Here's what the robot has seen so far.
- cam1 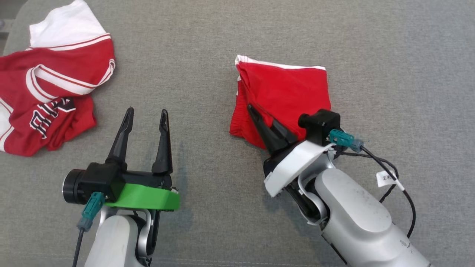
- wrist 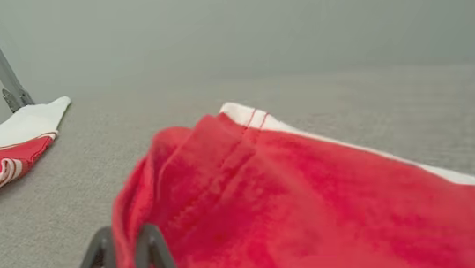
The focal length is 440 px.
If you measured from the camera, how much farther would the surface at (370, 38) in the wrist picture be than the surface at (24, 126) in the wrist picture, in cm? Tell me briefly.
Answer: The gap is 19.8 cm.
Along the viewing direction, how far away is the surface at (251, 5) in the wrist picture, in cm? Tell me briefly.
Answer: About 67.6 cm.
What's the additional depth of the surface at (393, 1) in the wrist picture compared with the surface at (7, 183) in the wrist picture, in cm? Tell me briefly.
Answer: My estimate is 26.4 cm.
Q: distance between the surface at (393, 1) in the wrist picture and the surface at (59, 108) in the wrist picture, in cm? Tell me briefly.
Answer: It's about 41.0 cm.
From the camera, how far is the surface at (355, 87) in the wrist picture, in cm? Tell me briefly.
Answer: It's roughly 33.4 cm from the lens.
